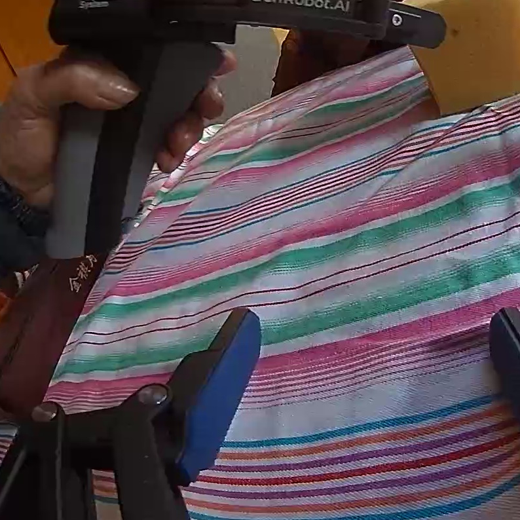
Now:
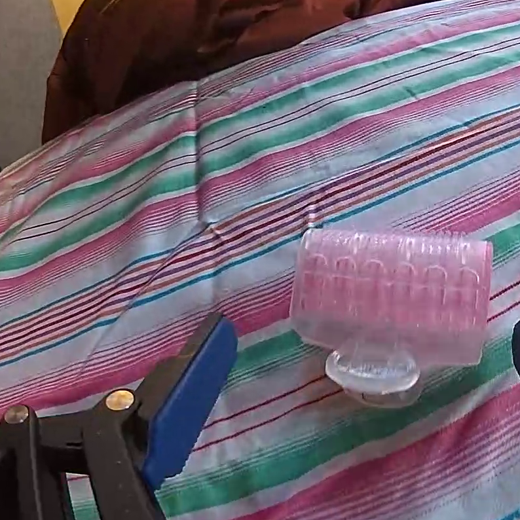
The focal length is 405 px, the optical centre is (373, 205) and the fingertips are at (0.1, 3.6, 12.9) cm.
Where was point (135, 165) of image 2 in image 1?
[397, 87]
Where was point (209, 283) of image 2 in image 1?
[496, 138]
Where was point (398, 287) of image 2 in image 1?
out of view
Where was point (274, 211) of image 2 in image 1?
out of view
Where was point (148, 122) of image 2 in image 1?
[402, 61]
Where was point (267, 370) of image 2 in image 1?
out of view
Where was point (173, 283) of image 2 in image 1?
[460, 141]
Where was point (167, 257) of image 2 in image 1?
[450, 127]
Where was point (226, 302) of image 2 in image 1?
[514, 146]
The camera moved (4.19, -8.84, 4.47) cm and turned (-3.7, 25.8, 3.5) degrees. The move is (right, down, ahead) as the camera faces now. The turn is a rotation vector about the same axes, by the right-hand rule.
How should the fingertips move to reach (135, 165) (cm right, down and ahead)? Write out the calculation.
Same point in image 1: (397, 87)
Lens distortion: significant, but it mostly cancels in the depth
Corrected for the turn = (397, 87) rotated by (3.7, -25.8, -3.5) degrees = (195, 51)
Parallax in y = 51 - 165 = -114 px
Pixels from centre = 51 - 205 = -154 px
Depth = (focal length · move down - pixels from centre · move ahead) / parallax = (405 · (-8.84) - (-154) · 4.47) / (-114) = (-3580.2 - (-688.38)) / (-114) = -2891.82 / (-114) = 25.4 cm
Right of the camera ≈ -17.1 cm
Down from the camera ≈ -2.9 cm
From the fingertips = (right, down, depth) - fingertips = (-17.1, -2.9, 25.4) - (0.1, 3.6, 12.9) = (-17.2, -6.5, 12.5) cm
Would closing now pinch that exact spot? no
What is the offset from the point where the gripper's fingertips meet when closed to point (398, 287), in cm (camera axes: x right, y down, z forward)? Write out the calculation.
Same point in image 1: out of view, so can't triangulate
Depth ≈ 12.4 cm
Right of the camera = (x - centre x) · depth / focal length = (398 - 373) · 12.4 / 405 = 0.8 cm
Down from the camera = (y - centre y) · depth / focal length = (287 - 205) · 12.4 / 405 = 2.5 cm
From the fingertips = (right, down, depth) - fingertips = (0.8, 2.5, 12.4) - (0.1, 3.6, 12.9) = (0.7, -1.1, -0.5) cm
Would closing now pinch that exact spot? maybe
